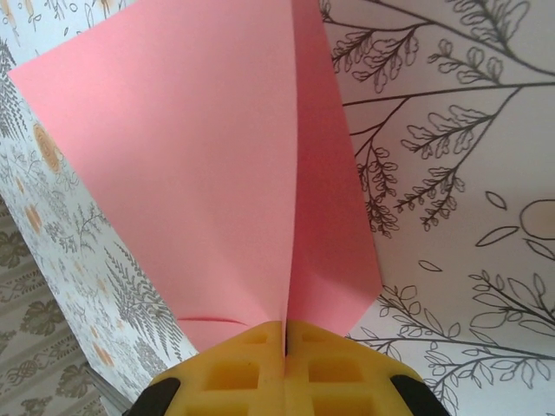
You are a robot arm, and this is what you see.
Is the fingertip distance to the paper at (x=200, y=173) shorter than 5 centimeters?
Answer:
no
